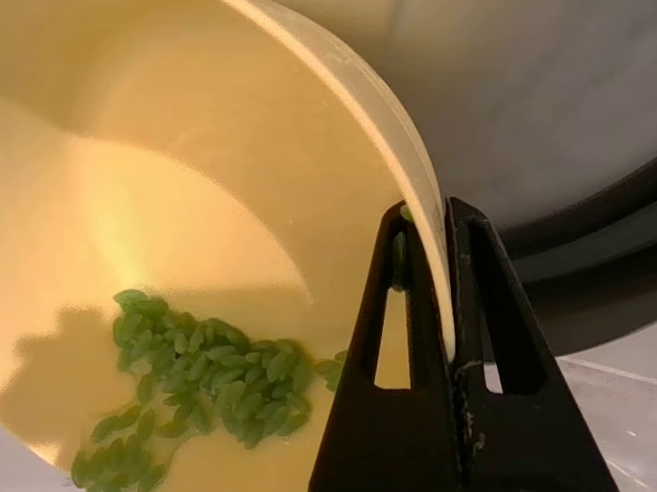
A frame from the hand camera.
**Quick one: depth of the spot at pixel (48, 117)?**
17.7 centimeters.

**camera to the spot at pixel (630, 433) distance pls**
38.8 centimeters.

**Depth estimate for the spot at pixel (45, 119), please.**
17.8 centimeters.

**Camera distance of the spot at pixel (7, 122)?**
17.1 centimeters.

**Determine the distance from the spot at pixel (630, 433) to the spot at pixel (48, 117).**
40.5 centimeters.

